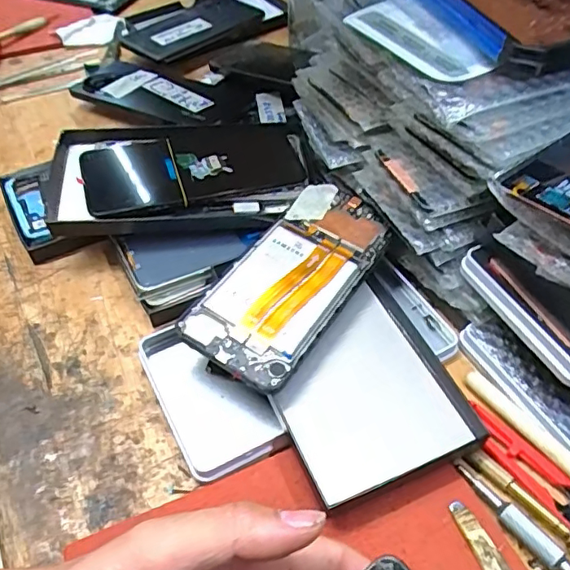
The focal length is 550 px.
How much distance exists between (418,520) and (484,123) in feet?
0.688

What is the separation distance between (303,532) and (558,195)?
187mm

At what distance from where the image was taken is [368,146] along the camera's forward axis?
0.377 metres

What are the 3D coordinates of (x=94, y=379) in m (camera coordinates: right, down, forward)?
(-0.119, 0.059, 0.346)

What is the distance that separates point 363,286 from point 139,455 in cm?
16.9

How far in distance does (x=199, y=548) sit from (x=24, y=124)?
17.72 inches

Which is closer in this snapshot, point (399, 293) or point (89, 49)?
point (399, 293)

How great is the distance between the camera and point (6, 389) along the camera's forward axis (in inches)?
13.45

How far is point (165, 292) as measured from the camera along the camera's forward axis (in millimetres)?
370

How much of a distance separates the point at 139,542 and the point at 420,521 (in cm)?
15.4

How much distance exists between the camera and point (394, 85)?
332 millimetres

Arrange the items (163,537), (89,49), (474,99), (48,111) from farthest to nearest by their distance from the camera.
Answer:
(89,49)
(48,111)
(474,99)
(163,537)

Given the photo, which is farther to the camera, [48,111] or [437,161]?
[48,111]

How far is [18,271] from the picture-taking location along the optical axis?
0.402 m

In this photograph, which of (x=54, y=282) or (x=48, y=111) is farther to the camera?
(x=48, y=111)

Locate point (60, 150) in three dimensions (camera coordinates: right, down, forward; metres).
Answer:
(-0.173, -0.104, 0.429)

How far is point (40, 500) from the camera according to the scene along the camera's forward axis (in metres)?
0.297

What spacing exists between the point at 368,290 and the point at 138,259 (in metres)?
0.164

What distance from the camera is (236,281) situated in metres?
0.344

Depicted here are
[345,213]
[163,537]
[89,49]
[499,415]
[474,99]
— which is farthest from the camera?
[89,49]

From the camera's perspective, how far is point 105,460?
31.2 centimetres

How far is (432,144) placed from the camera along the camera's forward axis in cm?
32.4

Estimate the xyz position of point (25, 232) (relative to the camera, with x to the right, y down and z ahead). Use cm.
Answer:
(-19.4, -3.9, 41.5)
